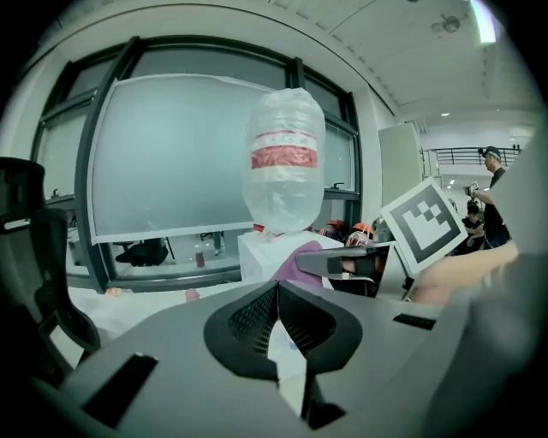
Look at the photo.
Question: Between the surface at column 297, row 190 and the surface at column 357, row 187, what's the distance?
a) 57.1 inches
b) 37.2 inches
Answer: a)

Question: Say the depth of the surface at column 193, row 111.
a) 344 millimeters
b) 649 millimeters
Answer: b)

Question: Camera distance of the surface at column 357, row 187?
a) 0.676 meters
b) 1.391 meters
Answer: b)

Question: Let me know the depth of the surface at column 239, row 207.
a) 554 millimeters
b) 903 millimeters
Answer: b)

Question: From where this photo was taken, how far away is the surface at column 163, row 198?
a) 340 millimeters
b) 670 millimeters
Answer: b)

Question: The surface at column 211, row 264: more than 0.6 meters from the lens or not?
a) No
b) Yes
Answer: b)

